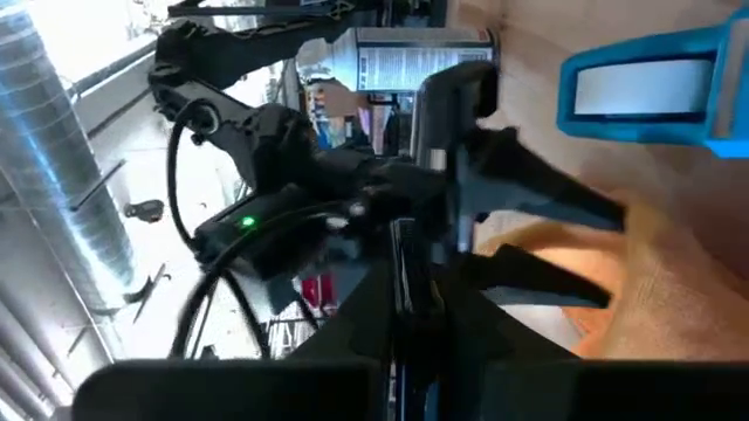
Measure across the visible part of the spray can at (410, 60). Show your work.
Real size ≈ 21.6 cm
Edges: (296, 60), (496, 60)
Apparent size = 496 - 296 = 200 px
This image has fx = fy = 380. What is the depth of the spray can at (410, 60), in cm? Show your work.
Distance from the camera = focal length * real size / apparent size = 380 * 21.6 / 200 = 41.0 cm
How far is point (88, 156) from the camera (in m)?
2.910
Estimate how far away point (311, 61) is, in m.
0.406
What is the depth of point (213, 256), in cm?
23.3
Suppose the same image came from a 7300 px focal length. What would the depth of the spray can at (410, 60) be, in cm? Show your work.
Distance from the camera = focal length * real size / apparent size = 7300 * 21.6 / 200 = 788.4 cm
